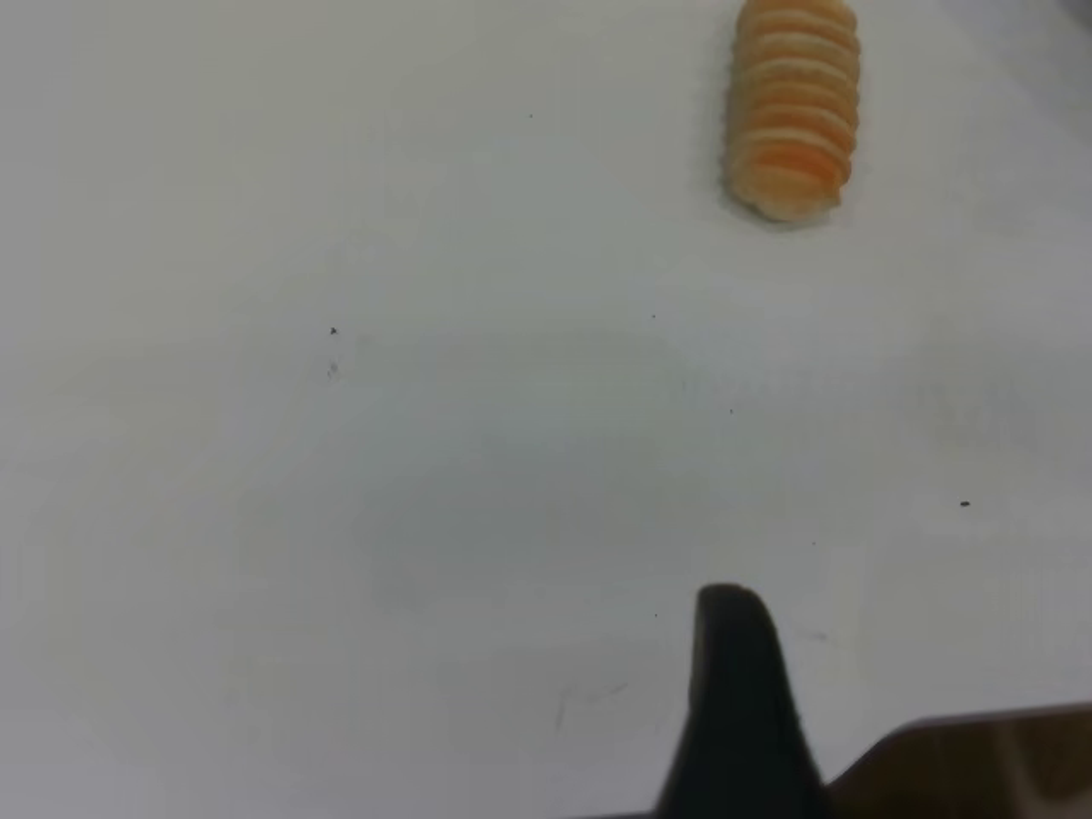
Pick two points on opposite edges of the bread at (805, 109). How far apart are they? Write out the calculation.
Physical size ≈ 6.2 cm
Opposite edges: (729, 105), (855, 113)
Size in the image = √((855 − 729)² + (113 − 105)²) = 126 px
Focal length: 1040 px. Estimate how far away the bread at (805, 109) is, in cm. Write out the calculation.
Distance = focal length × physical size / size in the image = 1040 × 6.2 / 126 = 51.2 cm
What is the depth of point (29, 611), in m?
0.441
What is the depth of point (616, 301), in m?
0.507
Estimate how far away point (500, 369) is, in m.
0.490
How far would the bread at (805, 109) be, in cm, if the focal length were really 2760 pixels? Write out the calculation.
Distance = focal length × physical size / size in the image = 2760 × 6.2 / 126 = 135.8 cm
